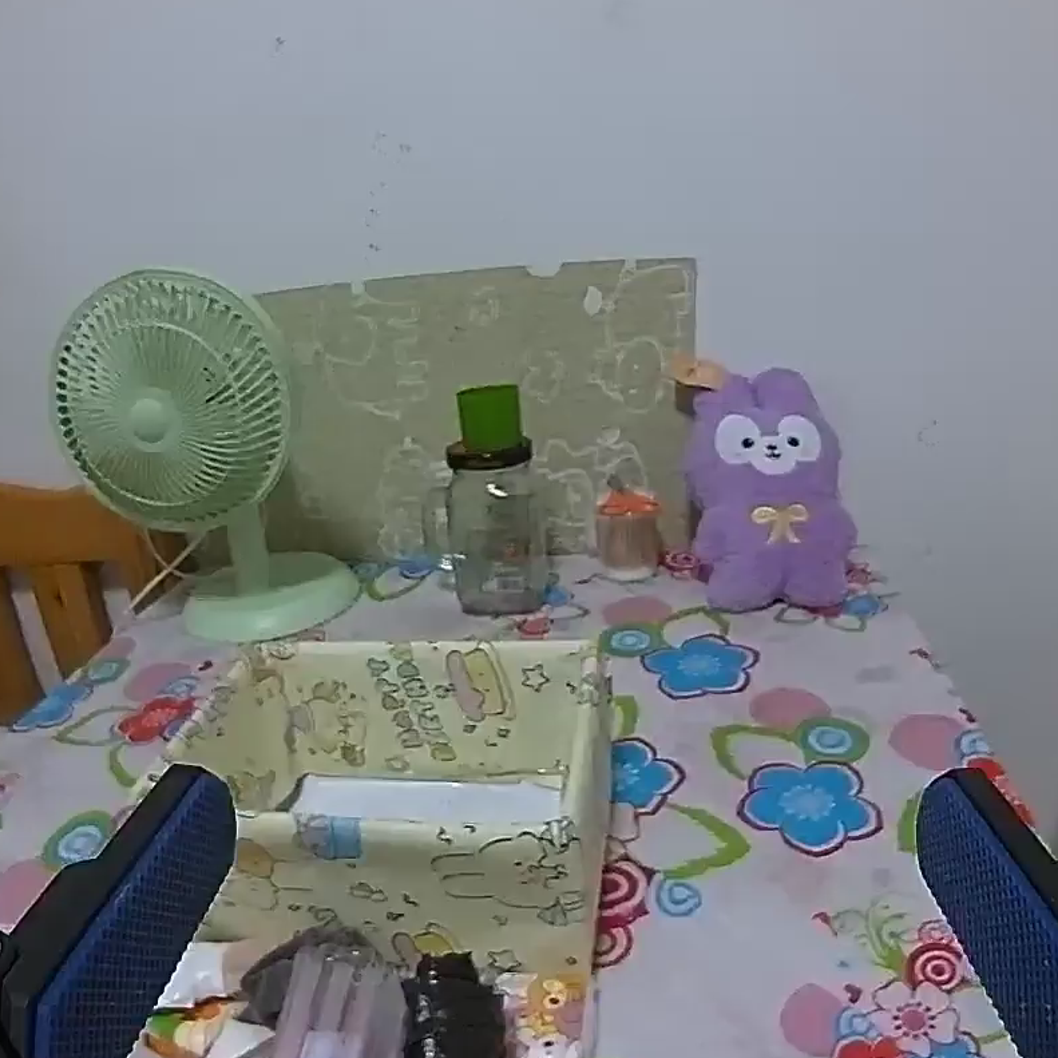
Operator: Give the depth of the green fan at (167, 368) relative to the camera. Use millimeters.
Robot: Depth: 560 millimeters.
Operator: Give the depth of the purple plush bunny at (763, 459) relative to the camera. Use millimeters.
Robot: Depth: 683 millimeters.
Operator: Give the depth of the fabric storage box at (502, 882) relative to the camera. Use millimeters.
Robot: Depth: 299 millimeters.
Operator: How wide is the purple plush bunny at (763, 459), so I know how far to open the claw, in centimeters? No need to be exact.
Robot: 12 centimeters or so.
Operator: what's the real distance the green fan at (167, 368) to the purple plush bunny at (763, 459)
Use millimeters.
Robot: ~486 millimeters
